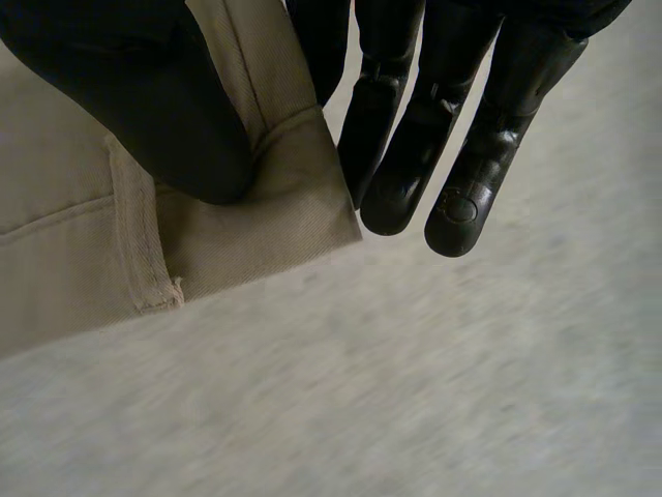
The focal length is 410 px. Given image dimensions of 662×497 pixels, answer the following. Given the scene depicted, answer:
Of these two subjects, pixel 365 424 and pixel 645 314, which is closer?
pixel 365 424

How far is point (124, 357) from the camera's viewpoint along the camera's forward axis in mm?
503

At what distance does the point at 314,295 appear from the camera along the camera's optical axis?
590mm

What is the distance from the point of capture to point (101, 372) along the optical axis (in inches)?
19.41

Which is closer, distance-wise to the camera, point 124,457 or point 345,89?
point 124,457

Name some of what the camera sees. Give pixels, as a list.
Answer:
- garment (62,260)

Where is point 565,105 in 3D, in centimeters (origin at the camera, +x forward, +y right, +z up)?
(79.0, 46.5, 27.4)

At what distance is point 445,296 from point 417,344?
3.58 inches

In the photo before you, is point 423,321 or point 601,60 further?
point 601,60

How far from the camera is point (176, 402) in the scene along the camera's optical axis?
518mm

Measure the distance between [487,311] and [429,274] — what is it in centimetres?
12.8

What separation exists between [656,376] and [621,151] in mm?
460

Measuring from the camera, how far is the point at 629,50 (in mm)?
865

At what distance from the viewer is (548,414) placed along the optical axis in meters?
0.71

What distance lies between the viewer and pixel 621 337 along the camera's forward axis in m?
0.79

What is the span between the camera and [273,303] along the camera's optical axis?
57.0 cm

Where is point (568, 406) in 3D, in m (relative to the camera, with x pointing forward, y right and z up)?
(0.730, 0.435, -0.291)

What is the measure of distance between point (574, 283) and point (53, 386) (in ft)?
2.76
